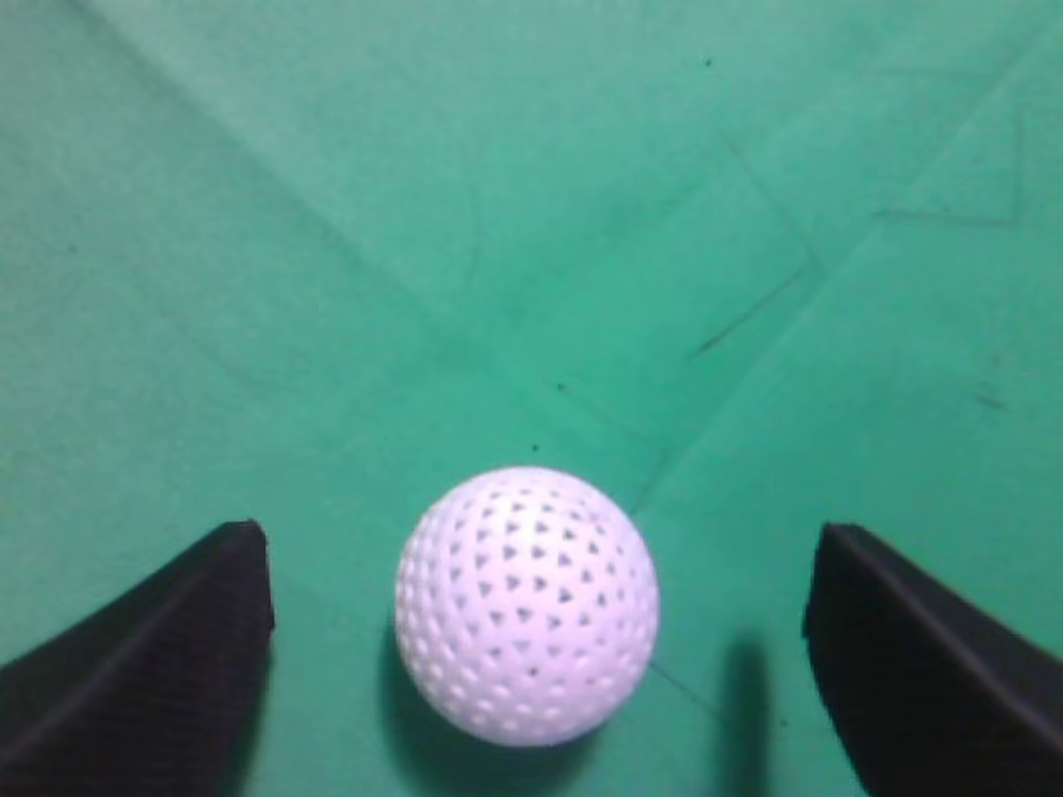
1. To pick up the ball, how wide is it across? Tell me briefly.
The span of the ball from edge to edge is 1.4 in.
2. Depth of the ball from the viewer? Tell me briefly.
The distance from the camera to the ball is 4.2 in.
